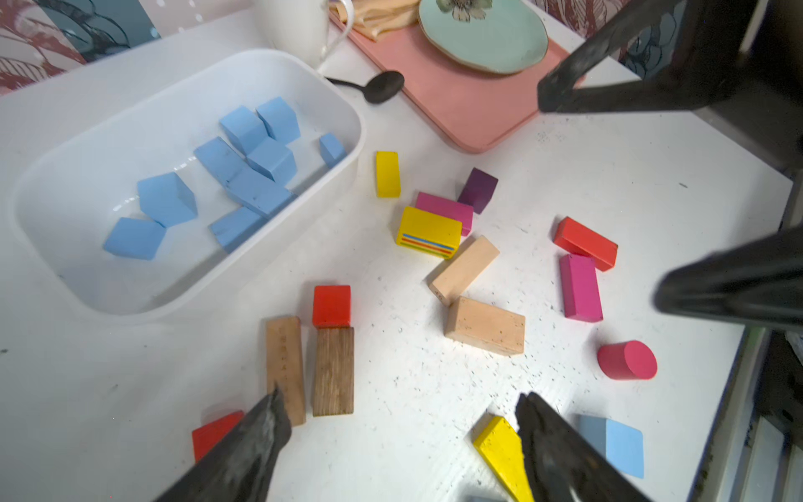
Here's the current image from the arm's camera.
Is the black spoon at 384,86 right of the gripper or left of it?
left
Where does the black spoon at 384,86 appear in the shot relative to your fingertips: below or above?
above
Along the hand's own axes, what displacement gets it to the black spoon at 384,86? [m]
left: 0.018 metres / up: 0.094 metres / forward: 0.328 metres
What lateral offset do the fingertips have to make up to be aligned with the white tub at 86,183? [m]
left: 0.258 metres
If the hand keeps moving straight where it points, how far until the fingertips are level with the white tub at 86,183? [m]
0.166 metres
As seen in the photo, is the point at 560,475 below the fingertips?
yes
